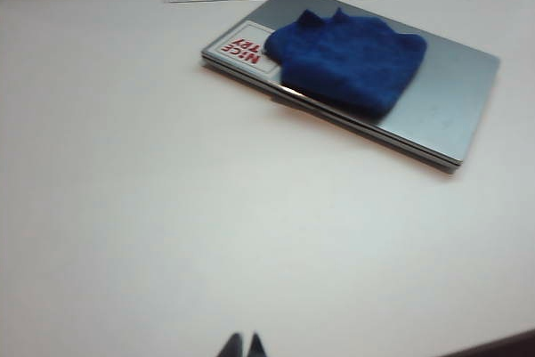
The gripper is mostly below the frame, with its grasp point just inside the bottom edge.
how far forward must the claw go to be level with the blue rag
Use centimeters. Roughly is fine.
42
Measure the sideways offset of the blue rag from the jaws. Use centimeters. Roughly is fine.
7 to the right
